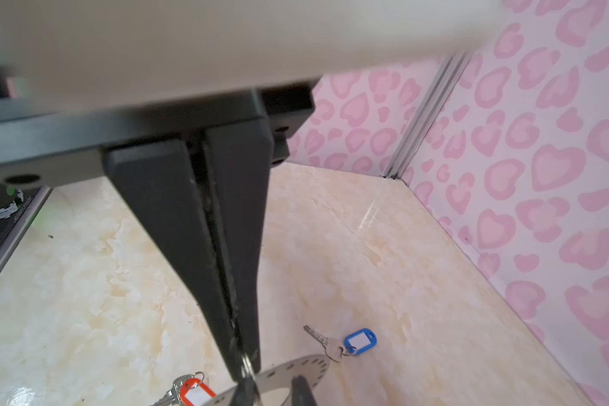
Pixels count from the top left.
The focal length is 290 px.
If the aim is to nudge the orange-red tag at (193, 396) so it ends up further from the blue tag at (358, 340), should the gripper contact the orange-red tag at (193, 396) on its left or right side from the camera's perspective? Right.
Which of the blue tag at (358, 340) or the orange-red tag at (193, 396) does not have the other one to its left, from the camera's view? The orange-red tag.
